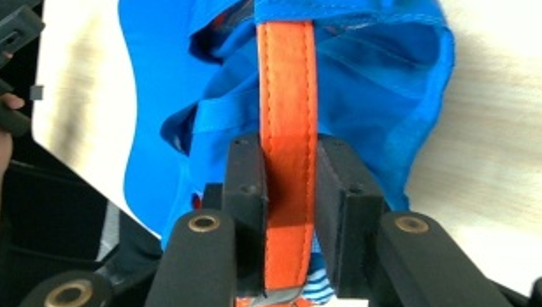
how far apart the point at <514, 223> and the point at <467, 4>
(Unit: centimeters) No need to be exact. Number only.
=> 8
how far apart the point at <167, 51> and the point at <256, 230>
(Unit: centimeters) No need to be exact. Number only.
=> 22
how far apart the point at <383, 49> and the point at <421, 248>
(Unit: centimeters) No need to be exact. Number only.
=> 9
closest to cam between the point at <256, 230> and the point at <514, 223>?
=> point at <256, 230>
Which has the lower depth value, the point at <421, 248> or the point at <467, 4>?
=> point at <421, 248>
